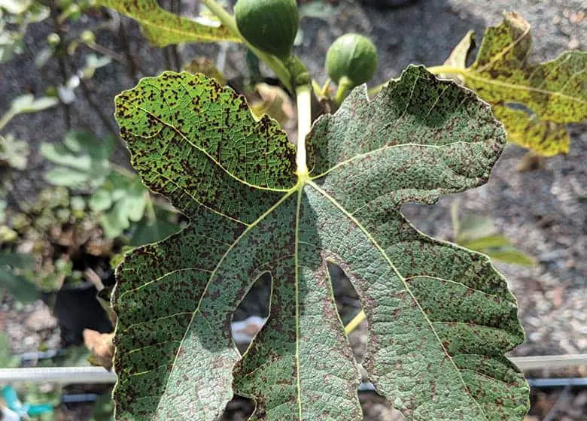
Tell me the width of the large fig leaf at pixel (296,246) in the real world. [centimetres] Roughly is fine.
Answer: 15 cm.
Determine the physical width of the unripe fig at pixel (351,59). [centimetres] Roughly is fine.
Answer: 3 cm.
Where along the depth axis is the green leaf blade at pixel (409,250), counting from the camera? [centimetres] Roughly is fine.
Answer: 35 cm.
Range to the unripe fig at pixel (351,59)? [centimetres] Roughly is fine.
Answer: 43 cm.
